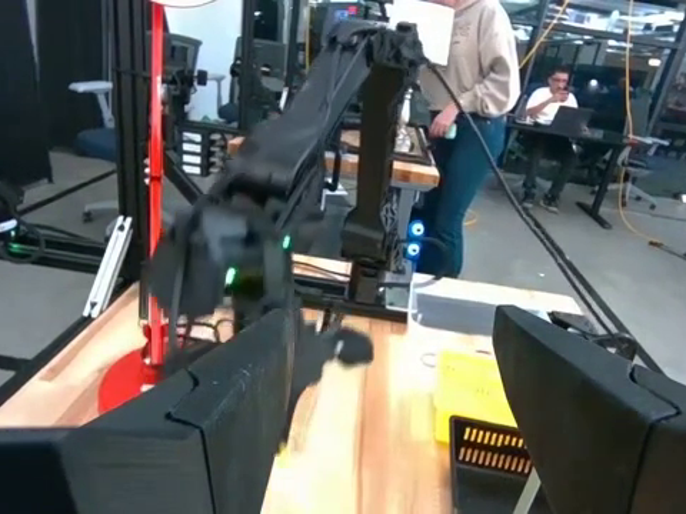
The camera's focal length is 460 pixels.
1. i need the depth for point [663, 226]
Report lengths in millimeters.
~4239 millimeters
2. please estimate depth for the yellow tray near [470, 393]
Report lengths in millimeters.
~525 millimeters
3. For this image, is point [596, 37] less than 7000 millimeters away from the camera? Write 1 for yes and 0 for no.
1
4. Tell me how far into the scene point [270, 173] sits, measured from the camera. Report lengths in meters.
~0.371 meters
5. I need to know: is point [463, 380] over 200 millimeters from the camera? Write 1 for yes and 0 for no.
1
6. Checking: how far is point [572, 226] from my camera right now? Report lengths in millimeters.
~3972 millimeters
